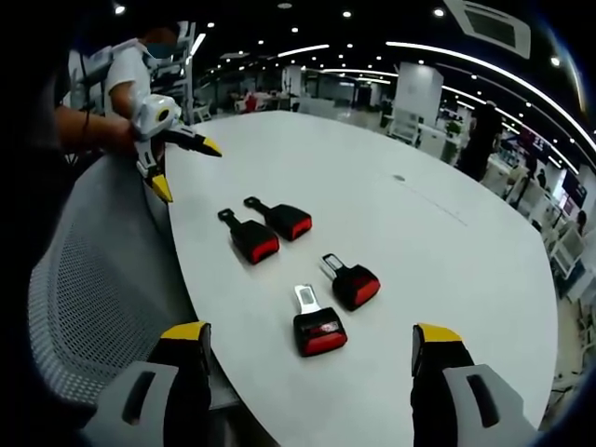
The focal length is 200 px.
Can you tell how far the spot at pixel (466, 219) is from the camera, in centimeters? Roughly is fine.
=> I'd estimate 44 centimeters.
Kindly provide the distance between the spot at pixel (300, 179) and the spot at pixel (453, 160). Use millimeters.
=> The distance is about 3276 millimeters.
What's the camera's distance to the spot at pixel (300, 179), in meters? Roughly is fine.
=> Around 0.51 meters.
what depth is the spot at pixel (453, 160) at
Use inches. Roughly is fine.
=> Maybe 95 inches.
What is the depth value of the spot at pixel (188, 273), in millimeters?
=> About 258 millimeters.
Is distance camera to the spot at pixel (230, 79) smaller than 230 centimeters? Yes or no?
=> no
